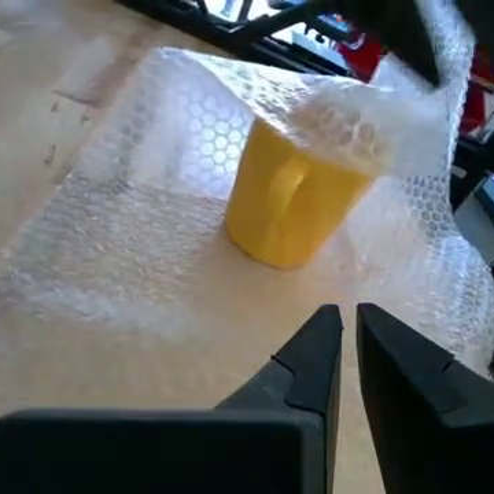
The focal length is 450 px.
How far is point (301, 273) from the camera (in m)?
0.315
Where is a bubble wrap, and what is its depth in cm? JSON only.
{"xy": [445, 55], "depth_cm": 21.0}
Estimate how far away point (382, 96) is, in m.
0.227
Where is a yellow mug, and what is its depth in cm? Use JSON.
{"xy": [292, 192], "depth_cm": 26.1}
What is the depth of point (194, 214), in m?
0.312
